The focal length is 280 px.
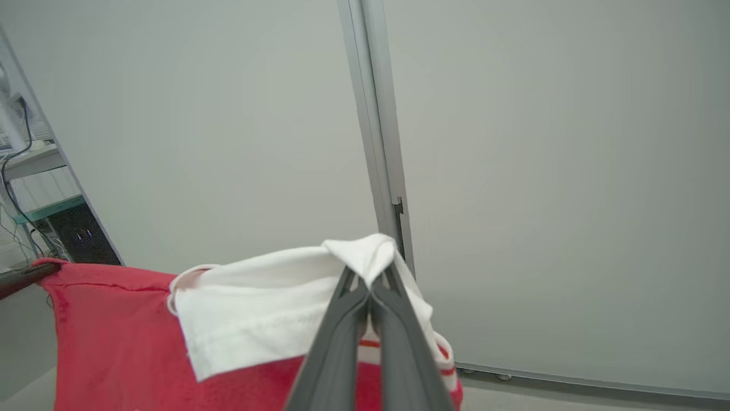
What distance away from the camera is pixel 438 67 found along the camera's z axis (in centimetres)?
42.5

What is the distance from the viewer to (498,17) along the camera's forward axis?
374 mm

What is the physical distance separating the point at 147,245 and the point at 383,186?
0.842 m

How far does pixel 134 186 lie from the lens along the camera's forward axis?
80.4 centimetres

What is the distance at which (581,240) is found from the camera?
43.4 centimetres

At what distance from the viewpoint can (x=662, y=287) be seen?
0.413 m

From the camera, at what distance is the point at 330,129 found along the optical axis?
0.522 meters

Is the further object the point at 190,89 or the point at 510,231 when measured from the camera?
the point at 190,89

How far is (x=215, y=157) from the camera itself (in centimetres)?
65.1

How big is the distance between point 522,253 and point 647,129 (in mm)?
242

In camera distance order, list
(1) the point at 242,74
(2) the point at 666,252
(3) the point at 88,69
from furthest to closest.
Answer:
(3) the point at 88,69 > (1) the point at 242,74 > (2) the point at 666,252

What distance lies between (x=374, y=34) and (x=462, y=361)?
672mm

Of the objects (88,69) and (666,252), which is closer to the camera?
(666,252)

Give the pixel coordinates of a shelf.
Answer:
(34, 170)

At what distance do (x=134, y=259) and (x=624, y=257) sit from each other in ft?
4.356

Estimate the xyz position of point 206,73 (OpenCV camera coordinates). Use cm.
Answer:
(-32.4, -26.9, 57.4)

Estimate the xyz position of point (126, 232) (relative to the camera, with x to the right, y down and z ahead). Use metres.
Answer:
(-0.786, 0.093, 0.913)

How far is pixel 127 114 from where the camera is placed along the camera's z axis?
0.708 metres
